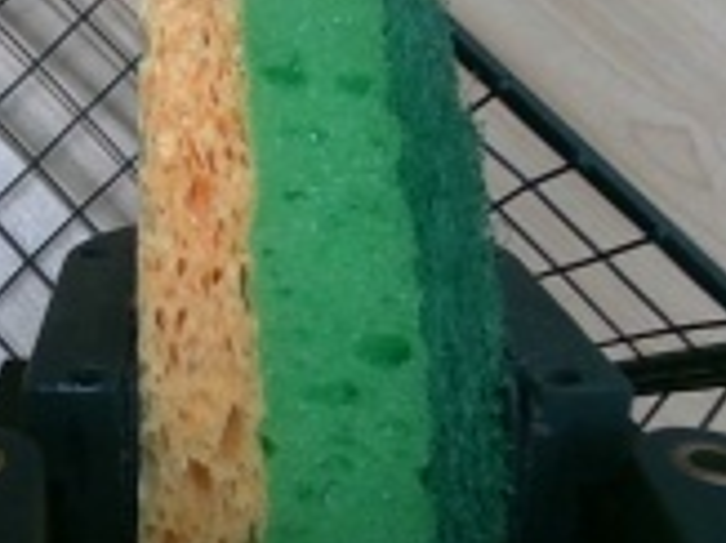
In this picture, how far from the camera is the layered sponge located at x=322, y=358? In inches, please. Roughly 2.8 in.
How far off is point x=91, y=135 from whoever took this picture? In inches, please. Roughly 6.9 in.
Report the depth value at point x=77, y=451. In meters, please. Around 0.073 m.
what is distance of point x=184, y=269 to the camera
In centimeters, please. Point x=184, y=269 sits about 7.2 cm away.
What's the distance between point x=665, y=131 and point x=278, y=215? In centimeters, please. Around 16.0 cm, point to point.
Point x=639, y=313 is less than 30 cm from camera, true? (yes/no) Yes
